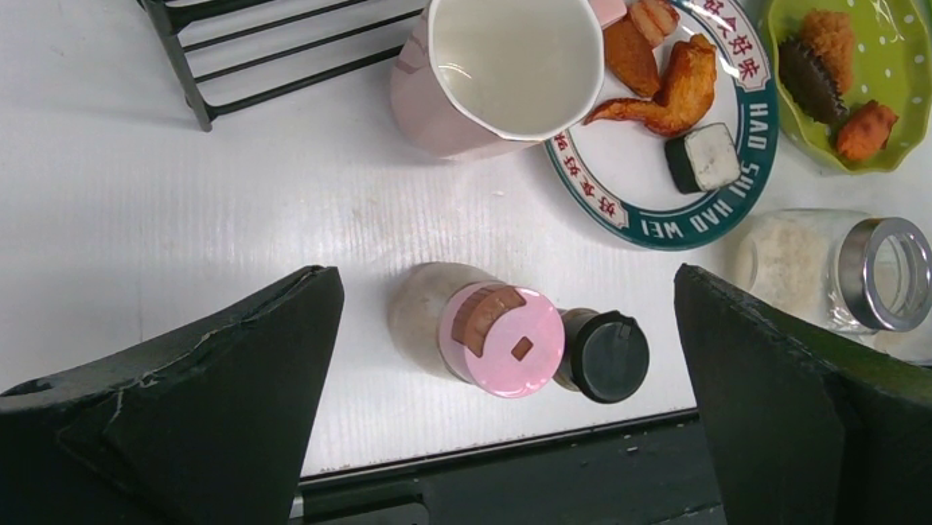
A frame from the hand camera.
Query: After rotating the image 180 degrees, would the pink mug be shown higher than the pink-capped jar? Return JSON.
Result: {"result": "no"}
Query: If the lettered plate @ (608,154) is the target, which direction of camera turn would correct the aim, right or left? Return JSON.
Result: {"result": "right"}
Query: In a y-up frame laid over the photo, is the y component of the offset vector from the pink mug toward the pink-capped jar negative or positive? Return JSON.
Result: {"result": "negative"}
